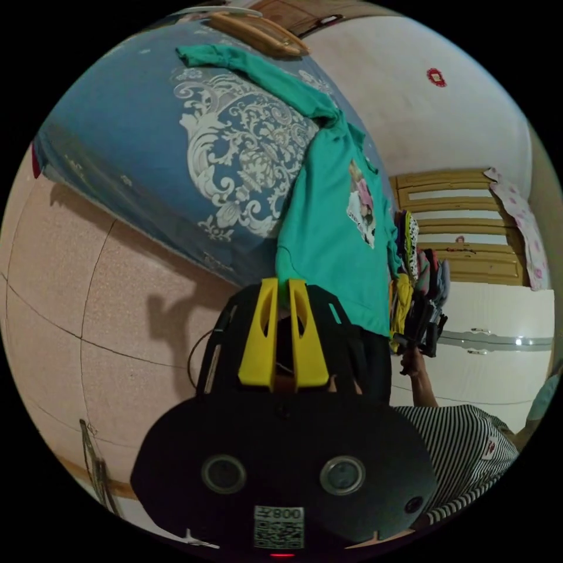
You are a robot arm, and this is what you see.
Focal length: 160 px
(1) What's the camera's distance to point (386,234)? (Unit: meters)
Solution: 0.847
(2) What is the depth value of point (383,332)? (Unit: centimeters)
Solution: 63.3
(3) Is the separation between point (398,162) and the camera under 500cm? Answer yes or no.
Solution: Yes.
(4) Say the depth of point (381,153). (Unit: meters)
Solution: 2.035
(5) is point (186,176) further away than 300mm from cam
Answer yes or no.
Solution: No.
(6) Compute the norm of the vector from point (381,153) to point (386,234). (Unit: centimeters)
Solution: 261.0
